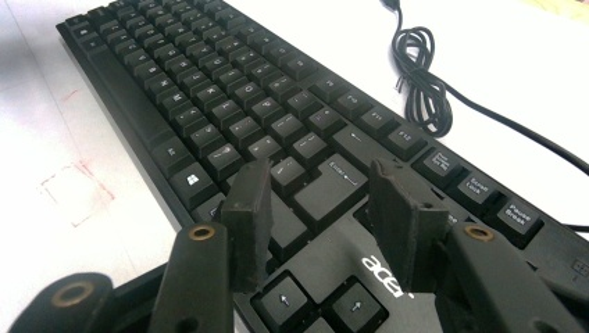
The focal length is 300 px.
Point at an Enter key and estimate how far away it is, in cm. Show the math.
Location: (336, 190)
Endpoints: (303, 219), (354, 168)
Apparent span = sqrt((354 - 303)^2 + (219 - 168)^2) = 72 px
True span ≈ 3.5 cm
Distance = focal length * true span / apparent span = 300 * 3.5 / 72 = 14.6 cm
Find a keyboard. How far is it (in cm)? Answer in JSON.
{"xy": [220, 97], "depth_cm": 18.3}
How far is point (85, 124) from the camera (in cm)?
20.2
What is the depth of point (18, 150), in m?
0.189
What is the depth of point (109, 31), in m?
0.238
